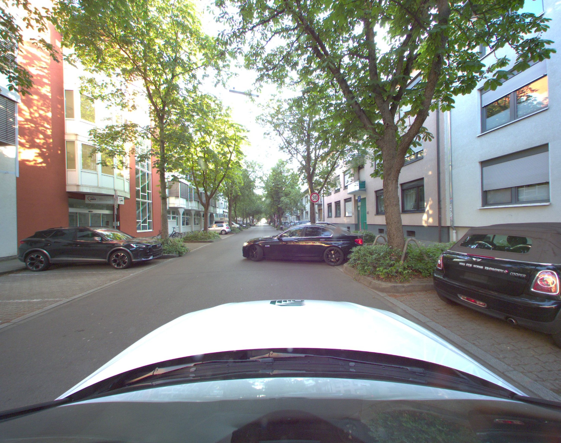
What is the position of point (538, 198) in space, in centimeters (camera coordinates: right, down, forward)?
(859, -72, 709)

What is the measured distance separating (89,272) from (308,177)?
10.6m

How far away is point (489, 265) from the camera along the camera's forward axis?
2.82 m

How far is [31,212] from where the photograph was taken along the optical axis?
10.0 m

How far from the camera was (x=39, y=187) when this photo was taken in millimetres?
10371

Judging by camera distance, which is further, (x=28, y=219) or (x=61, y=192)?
(x=61, y=192)

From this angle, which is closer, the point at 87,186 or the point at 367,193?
the point at 87,186

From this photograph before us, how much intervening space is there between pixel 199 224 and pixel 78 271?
29511 millimetres

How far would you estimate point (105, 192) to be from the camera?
42.6ft

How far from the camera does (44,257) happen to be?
24.2 ft

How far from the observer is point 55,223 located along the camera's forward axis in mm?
11095

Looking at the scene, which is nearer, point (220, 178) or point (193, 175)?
point (193, 175)

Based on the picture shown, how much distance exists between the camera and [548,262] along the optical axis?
8.03 feet

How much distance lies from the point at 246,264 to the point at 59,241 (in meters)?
6.71

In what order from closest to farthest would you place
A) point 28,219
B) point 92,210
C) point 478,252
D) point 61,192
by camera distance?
1. point 478,252
2. point 28,219
3. point 61,192
4. point 92,210

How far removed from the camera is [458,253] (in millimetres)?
3332

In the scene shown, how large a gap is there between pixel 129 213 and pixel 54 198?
243 inches

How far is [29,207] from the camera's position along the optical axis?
9901 millimetres

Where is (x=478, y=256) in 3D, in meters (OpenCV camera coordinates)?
(2.85, 0.53, 3.08)

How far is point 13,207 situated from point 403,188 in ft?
65.8

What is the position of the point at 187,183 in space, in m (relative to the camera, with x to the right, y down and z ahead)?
(-12.07, -4.47, 26.03)

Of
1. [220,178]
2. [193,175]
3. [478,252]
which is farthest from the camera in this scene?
[220,178]

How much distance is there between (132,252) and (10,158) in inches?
289
